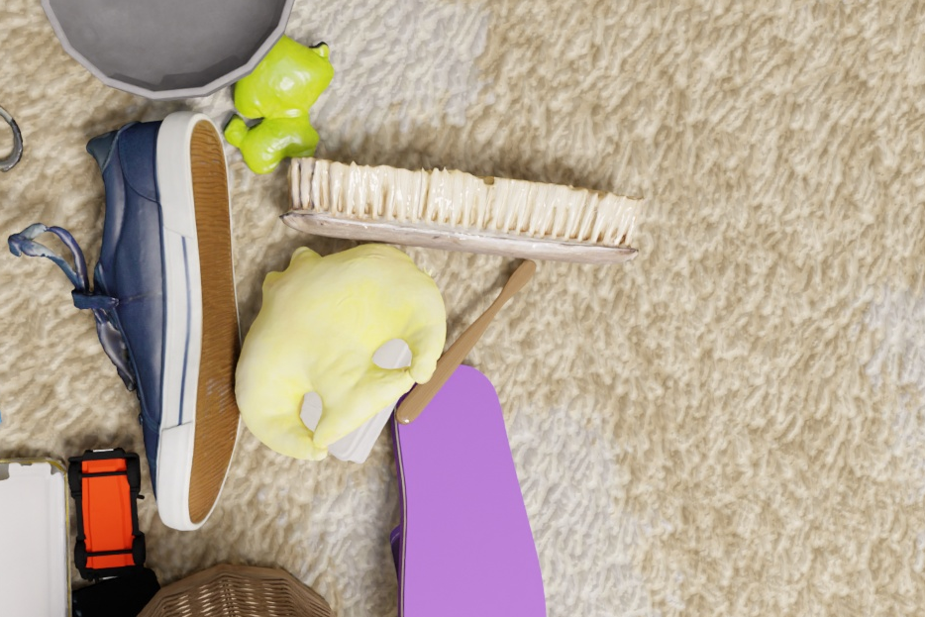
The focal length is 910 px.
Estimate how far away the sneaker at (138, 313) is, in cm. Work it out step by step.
Edges: (201, 114), (183, 530)
True size across the view ≈ 29.7 cm
Apparent size = √((201 − 183)² + (530 − 114)²) = 416 px
Depth = focal length × true size / apparent size = 910 × 29.7 / 416 = 65.0 cm
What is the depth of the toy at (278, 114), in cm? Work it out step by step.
Edges: (290, 37), (258, 174)
True size across the view ≈ 10.3 cm
Apparent size = √((290 − 258)² + (174 − 37)²) = 141 px
Depth = focal length × true size / apparent size = 910 × 10.3 / 141 = 66.5 cm
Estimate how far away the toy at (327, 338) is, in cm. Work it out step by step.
Edges: (304, 246), (304, 460)
True size across the view ≈ 15.1 cm
Apparent size = 460 − 246 = 214 px
Depth = focal length × true size / apparent size = 910 × 15.1 / 214 = 64.2 cm
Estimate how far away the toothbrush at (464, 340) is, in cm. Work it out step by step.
Edges: (535, 264), (398, 422)
True size across the view ≈ 15.9 cm
Apparent size = √((535 − 398)² + (422 − 264)²) = 209 px
Depth = focal length × true size / apparent size = 910 × 15.9 / 209 = 69.2 cm
